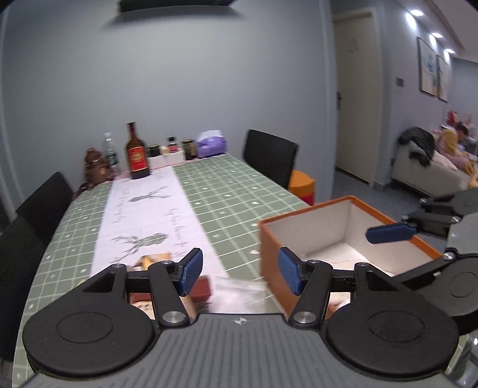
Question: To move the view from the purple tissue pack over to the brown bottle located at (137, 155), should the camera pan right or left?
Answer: Left

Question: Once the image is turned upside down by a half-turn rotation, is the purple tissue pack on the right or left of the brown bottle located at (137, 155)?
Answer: Left

